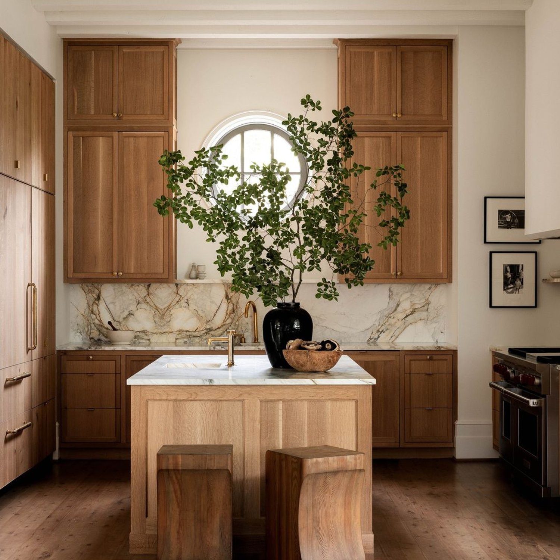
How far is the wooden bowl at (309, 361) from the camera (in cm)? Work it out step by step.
Endpoints: (282, 352), (343, 353)
Actual span ≈ 31.5 cm
Span in pixels = √((343 − 282)² + (353 − 352)²) = 61 px
Focal length ≈ 650 px
Distance from the camera = focal length × actual span ÷ span in pixels = 650 × 31.5 ÷ 61 = 335.7 cm
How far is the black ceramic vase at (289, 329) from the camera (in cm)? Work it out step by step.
Endpoints: (287, 302), (287, 368)
Actual span ≈ 36.5 cm
Span in pixels = 368 − 302 = 66 px
Distance from the camera = focal length × actual span ÷ span in pixels = 650 × 36.5 ÷ 66 = 359.5 cm
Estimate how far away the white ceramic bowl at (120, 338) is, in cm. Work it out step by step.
Endpoints: (106, 335), (134, 336)
Actual span ≈ 23.4 cm
Span in pixels = √((134 − 106)² + (336 − 335)²) = 28 px
Distance from the camera = focal length × actual span ÷ span in pixels = 650 × 23.4 ÷ 28 = 543.2 cm
